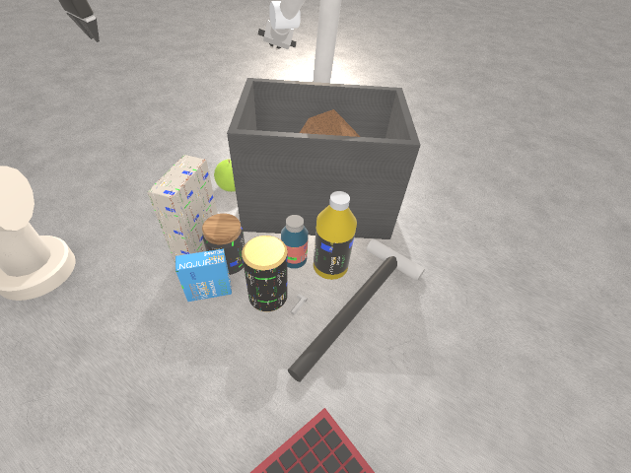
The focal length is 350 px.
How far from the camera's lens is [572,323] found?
59.3cm

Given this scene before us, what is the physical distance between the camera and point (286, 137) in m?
0.54

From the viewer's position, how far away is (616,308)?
61.9 cm

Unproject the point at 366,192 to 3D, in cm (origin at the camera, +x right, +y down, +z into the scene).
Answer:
(9.0, -7.7, 61.4)

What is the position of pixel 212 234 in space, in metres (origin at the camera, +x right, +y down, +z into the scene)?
(-0.165, -0.004, 0.556)

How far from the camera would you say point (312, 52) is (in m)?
1.35

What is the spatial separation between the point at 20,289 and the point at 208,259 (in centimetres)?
30.2

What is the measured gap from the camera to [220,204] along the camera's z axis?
0.74m

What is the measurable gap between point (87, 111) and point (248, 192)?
2.230 feet

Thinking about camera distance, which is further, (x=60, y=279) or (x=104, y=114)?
(x=104, y=114)

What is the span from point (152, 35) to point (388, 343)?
4.876ft

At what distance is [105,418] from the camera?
457 mm

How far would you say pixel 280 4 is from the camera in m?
0.79

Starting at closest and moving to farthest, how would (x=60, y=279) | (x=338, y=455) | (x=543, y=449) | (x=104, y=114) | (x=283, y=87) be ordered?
(x=338, y=455), (x=543, y=449), (x=60, y=279), (x=283, y=87), (x=104, y=114)

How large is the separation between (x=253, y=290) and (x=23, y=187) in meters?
0.37

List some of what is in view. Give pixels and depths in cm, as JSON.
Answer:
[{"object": "bottle", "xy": [295, 240], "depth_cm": 58.8}, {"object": "can", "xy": [265, 272], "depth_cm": 49.3}, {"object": "box", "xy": [203, 275], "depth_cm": 54.0}]

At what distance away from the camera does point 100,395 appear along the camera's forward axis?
475mm

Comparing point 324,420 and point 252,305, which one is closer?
point 324,420
